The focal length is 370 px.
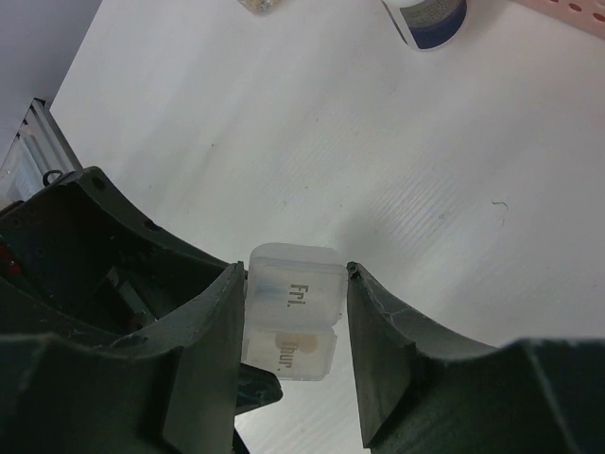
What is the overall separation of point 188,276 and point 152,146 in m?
0.320

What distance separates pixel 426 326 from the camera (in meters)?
0.084

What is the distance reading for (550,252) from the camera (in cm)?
23.5

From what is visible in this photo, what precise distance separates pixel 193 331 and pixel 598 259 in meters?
0.249

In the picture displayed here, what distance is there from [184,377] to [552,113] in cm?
27.5

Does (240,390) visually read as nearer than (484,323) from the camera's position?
Yes

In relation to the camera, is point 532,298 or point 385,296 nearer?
point 385,296

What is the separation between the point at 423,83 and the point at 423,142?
0.154 feet

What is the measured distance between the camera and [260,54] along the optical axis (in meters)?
0.374

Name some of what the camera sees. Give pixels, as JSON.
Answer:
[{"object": "clear container", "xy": [288, 317]}]

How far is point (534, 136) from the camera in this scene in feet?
0.803

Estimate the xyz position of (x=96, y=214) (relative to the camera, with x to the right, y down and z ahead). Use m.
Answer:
(-0.094, -0.006, 0.168)

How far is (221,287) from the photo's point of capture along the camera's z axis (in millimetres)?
114

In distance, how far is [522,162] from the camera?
24.7 cm

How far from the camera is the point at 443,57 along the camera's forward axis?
28.0 cm

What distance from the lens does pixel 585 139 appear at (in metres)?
0.231

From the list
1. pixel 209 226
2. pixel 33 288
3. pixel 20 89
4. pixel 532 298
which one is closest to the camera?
pixel 33 288

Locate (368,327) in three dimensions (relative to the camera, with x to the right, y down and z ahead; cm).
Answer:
(1.8, 2.8, 10.3)
